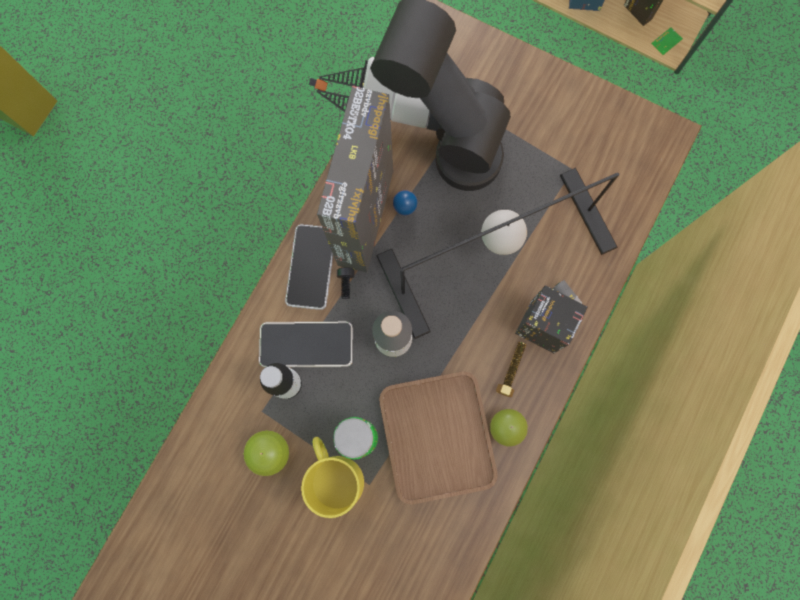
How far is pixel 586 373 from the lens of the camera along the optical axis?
1.96 meters

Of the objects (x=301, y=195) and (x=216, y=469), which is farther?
(x=301, y=195)

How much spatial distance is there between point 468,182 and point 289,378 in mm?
453

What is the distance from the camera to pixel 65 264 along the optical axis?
6.789 feet

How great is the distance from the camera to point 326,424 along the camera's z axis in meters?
1.18

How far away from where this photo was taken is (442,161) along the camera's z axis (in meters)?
1.23

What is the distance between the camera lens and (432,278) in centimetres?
122.8

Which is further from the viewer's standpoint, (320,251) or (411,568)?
(320,251)

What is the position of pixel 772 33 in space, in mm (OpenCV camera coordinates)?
(1147, -821, 2186)

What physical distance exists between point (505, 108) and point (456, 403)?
48.6 cm

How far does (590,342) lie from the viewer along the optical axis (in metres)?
1.20

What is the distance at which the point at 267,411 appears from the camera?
1.19 metres

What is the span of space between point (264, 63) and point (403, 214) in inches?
47.11

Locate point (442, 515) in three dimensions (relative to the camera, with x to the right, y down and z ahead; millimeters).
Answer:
(69, 350, 1153)

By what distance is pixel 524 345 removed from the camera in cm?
118.7

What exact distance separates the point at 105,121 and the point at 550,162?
1492 millimetres

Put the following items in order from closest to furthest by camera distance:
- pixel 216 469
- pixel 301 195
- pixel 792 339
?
1. pixel 792 339
2. pixel 216 469
3. pixel 301 195
